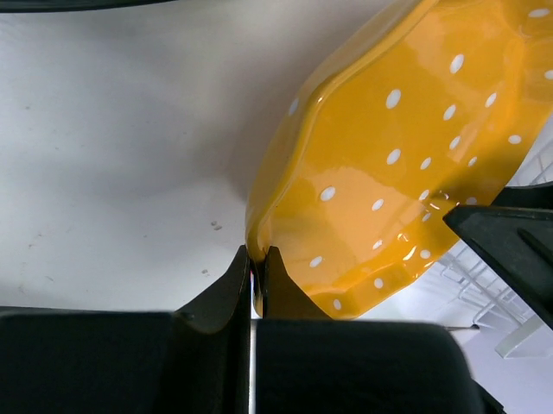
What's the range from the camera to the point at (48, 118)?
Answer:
That's 5.3in.
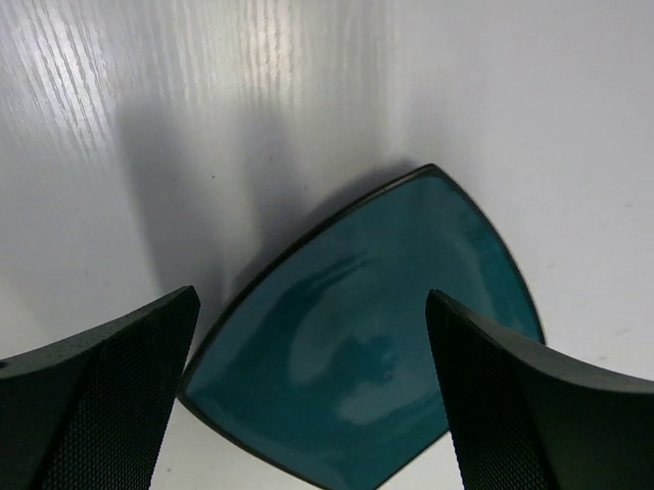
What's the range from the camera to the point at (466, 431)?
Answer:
That's 4.2in.
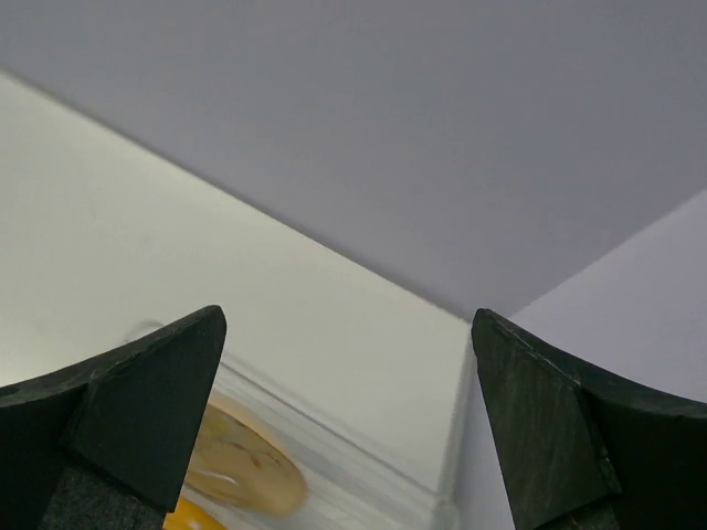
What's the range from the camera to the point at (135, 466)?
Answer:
That's 3.7in.
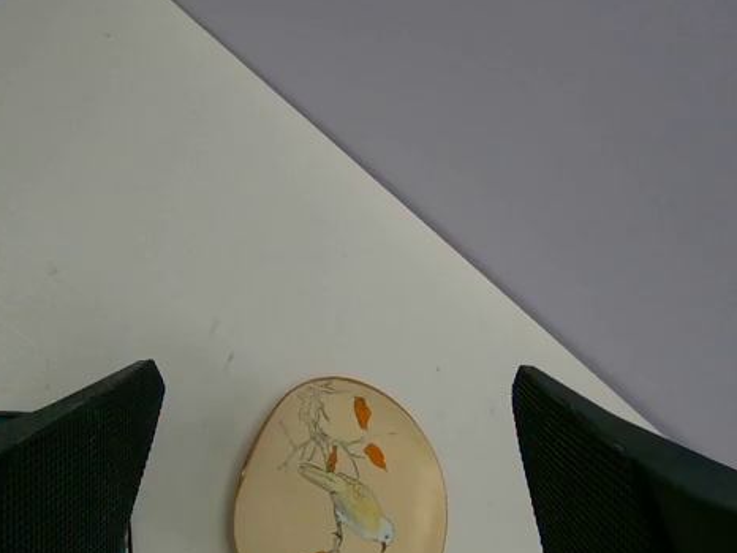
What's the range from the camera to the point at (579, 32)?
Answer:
That's 19.1in.
